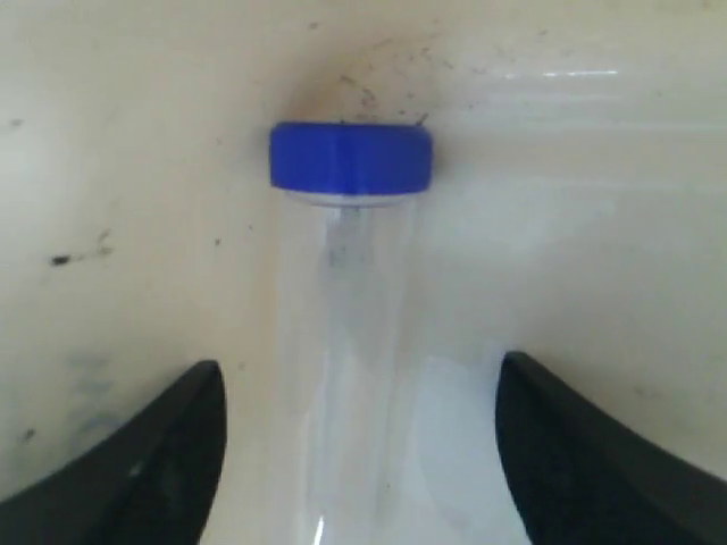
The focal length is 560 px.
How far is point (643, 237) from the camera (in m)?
0.108
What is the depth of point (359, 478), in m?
0.143
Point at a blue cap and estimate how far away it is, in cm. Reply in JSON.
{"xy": [350, 157], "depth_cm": 9.6}
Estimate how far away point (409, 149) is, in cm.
9.9
